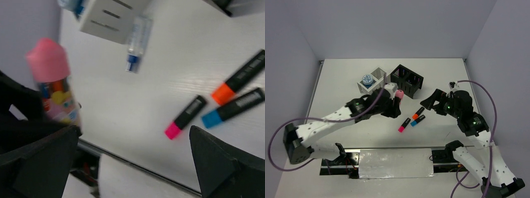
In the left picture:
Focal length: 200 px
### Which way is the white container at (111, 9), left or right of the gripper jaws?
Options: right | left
left

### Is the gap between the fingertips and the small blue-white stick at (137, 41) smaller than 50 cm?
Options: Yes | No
Yes

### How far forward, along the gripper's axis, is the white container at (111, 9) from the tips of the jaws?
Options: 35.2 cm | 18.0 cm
35.2 cm

